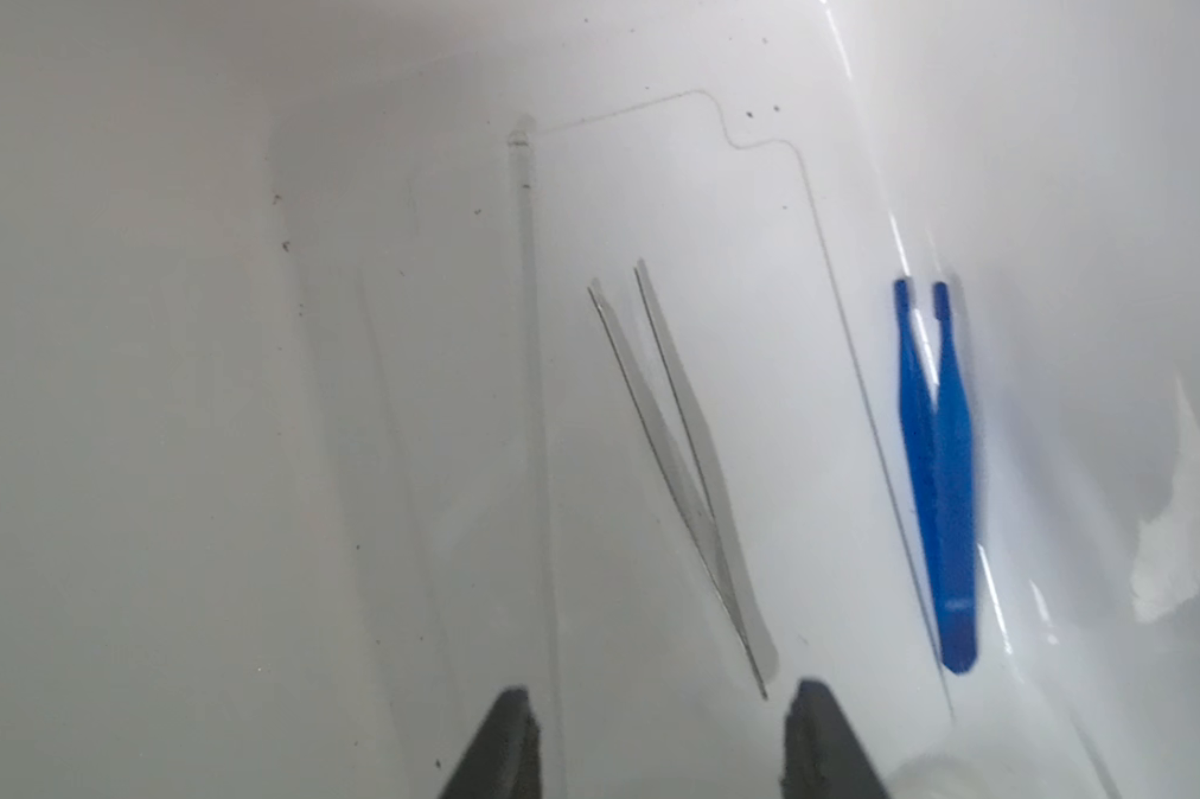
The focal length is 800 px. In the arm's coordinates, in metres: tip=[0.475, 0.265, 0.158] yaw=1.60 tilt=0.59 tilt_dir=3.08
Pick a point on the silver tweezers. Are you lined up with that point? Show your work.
Silver tweezers: pixel (707, 517)
Spot straight below the gripper: (608, 532)
Gap right in the picture: about 0.028 m
Gap up in the picture: about 0.004 m
Picture right, in the arm's axes = (cos(yaw), sin(yaw)) = (cos(1.60), sin(1.60)) = (-0.029, 1.000)
Picture up, in the arm's axes = (-sin(yaw), cos(yaw)) = (-1.000, -0.029)
Move = gap right * picture right + gap up * picture up = 0.028 * (-0.029, 1.000) + 0.004 * (-1.000, -0.029) = (-0.005, 0.028) m
New position = tip + move = (0.475, 0.265) + (-0.005, 0.028) = (0.470, 0.293) m
Length of the move = sqrt((-0.005)^2 + 0.028^2) = 0.028 m
Lined up (within 0.02 m)? 0.028 >= 0.02, so no
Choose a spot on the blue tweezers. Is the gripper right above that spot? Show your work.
Blue tweezers: pixel (936, 423)
Spot straight below the gripper: (608, 532)
Gap right in the picture: about 0.094 m
Gap up in the picture: about 0.029 m
Picture right, in the arm's axes = (cos(yaw), sin(yaw)) = (cos(1.60), sin(1.60)) = (-0.029, 1.000)
Picture up, in the arm's axes = (-sin(yaw), cos(yaw)) = (-1.000, -0.029)
Move = gap right * picture right + gap up * picture up = 0.094 * (-0.029, 1.000) + 0.029 * (-1.000, -0.029) = (-0.032, 0.093) m
New position = tip + move = (0.475, 0.265) + (-0.032, 0.093) = (0.443, 0.358) m
Length of the move = sqrt((-0.032)^2 + 0.093^2) = 0.098 m
Lined up (within 0.02 m)? 0.098 >= 0.02, so no
